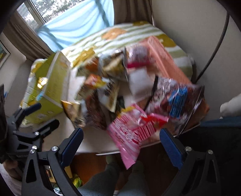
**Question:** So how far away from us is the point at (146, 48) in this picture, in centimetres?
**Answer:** About 27.6 cm.

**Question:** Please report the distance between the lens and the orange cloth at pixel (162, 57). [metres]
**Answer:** Looks like 0.255 m.

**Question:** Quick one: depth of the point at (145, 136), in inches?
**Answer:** 6.4 in from the camera.

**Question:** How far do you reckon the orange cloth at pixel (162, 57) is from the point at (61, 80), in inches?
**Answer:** Close to 15.5 in.

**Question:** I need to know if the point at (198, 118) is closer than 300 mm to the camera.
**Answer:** Yes.

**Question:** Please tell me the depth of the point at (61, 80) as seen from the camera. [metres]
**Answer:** 0.321 m from the camera.

